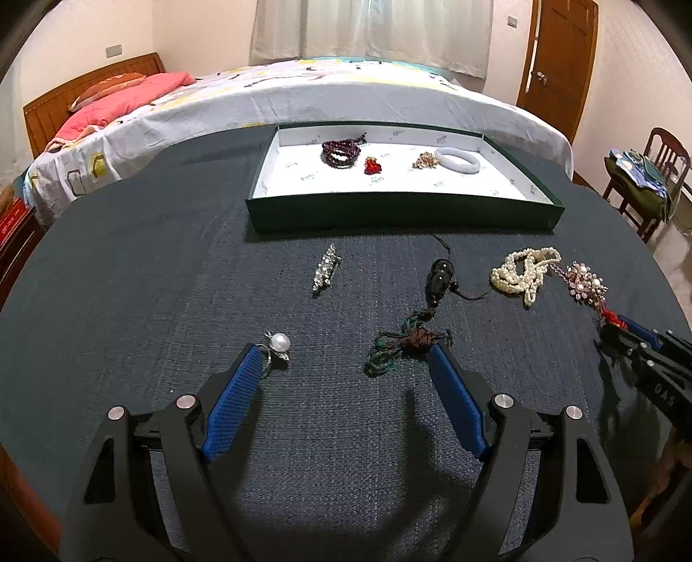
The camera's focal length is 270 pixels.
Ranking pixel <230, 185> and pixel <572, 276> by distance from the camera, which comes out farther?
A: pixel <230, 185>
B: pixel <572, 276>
A

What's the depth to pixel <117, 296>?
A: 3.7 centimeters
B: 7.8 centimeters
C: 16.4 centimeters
C

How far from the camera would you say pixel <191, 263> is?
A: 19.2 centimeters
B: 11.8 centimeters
A

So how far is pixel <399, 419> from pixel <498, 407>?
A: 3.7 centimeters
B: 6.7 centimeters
B

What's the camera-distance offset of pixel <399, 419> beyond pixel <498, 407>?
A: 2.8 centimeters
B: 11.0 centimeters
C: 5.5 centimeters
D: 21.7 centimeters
C

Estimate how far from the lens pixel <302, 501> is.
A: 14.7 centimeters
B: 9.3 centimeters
B

